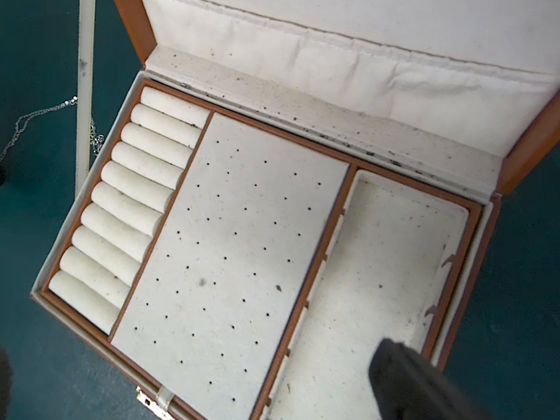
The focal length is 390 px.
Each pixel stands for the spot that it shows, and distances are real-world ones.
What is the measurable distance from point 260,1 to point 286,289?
147mm

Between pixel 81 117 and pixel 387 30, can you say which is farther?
pixel 81 117

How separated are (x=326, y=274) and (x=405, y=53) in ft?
0.391

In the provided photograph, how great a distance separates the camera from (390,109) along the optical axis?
0.233 metres

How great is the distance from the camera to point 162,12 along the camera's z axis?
0.763 feet

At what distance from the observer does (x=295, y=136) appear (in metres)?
0.243

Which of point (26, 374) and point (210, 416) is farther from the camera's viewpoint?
point (26, 374)

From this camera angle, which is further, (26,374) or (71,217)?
(26,374)

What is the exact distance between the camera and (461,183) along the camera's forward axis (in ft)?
0.765

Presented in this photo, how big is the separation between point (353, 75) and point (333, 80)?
11 mm

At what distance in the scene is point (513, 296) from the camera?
277mm

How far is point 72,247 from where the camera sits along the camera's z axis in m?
0.248

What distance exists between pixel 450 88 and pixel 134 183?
18.5 cm

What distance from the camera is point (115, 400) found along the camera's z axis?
0.288m

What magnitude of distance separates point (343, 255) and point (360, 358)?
5.0cm

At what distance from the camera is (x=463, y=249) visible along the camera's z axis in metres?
0.223

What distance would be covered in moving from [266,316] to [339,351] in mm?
43

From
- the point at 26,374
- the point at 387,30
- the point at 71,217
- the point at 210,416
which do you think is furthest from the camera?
the point at 26,374

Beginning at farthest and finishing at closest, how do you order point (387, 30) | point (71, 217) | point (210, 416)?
point (71, 217) > point (210, 416) > point (387, 30)

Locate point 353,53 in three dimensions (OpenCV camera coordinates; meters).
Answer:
(0.036, -0.075, 0.204)

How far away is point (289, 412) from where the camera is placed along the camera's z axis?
0.232 m

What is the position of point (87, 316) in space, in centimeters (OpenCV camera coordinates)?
(-12.2, 6.4, 23.6)

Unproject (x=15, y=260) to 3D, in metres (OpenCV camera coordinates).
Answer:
(-0.238, 0.046, 0.315)
